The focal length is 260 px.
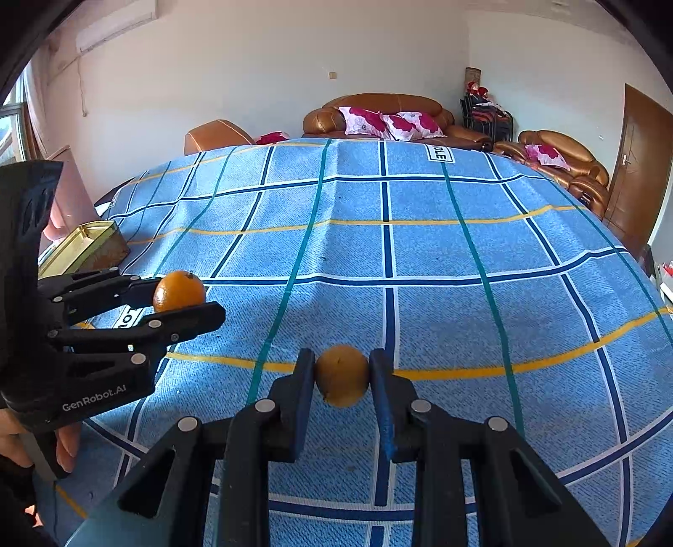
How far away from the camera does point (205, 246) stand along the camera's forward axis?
255 millimetres

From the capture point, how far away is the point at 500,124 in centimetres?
247.1

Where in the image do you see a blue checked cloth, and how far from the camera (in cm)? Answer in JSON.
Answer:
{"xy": [421, 253], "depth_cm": 21.4}

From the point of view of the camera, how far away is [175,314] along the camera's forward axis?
118mm

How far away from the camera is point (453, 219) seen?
9.37 inches

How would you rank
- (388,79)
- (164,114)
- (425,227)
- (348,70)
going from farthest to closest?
(388,79) > (348,70) > (164,114) > (425,227)

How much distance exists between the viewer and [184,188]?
0.34 m

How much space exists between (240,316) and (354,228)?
13.5 cm

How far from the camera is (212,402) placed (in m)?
0.13

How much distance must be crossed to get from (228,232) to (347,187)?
147mm

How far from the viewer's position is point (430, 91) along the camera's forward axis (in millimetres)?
2553

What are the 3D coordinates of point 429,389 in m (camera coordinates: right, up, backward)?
(0.051, -0.056, -0.132)

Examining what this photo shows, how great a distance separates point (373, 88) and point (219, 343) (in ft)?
10.58

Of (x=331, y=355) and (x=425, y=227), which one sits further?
(x=425, y=227)

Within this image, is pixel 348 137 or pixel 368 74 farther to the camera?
pixel 368 74

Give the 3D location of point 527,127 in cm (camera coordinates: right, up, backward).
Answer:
(265.5, 229.1, -237.4)

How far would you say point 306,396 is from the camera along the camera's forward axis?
91mm

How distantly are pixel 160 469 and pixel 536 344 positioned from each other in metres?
0.20
